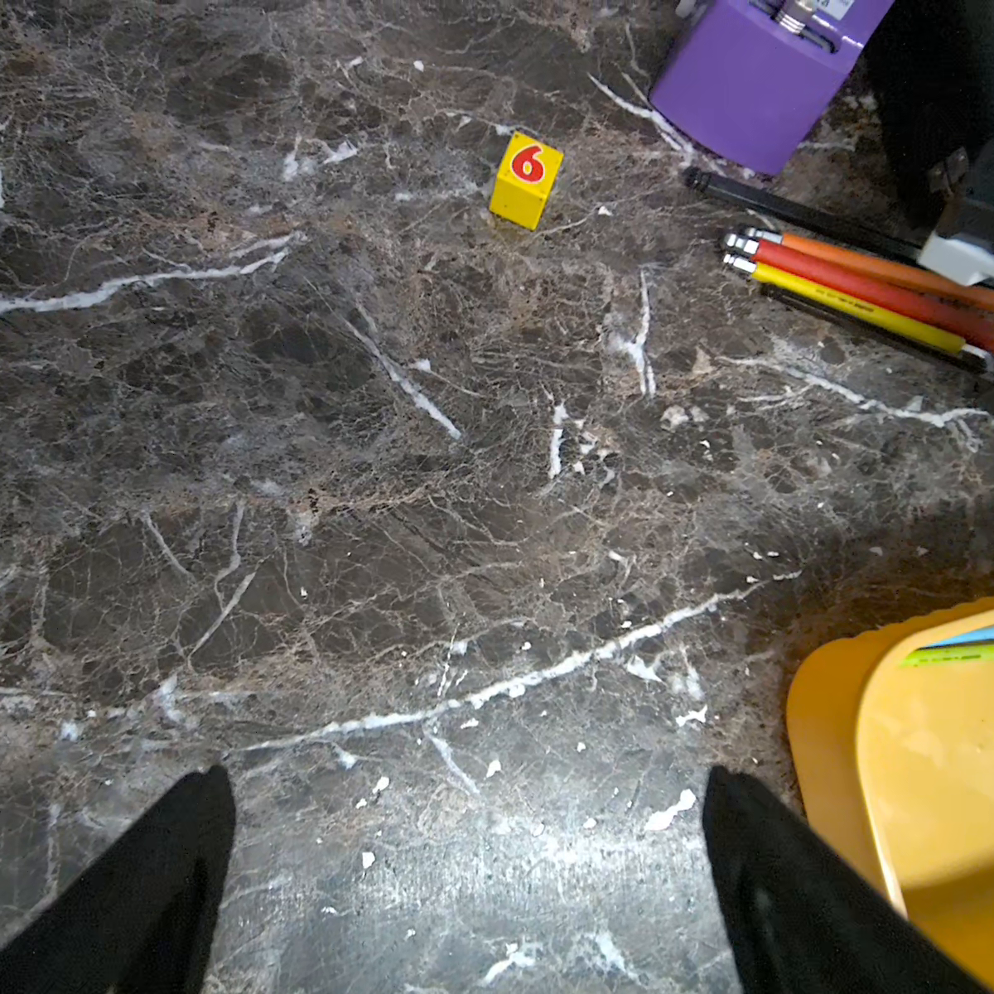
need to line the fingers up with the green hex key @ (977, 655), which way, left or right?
right
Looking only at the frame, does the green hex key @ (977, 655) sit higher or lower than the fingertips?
Higher.
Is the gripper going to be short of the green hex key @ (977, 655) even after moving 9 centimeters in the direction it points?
Yep.
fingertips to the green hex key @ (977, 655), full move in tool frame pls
27.2 centimeters to the right, 12.7 centimeters down, 16.8 centimeters forward.
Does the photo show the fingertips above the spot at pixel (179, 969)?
Yep.
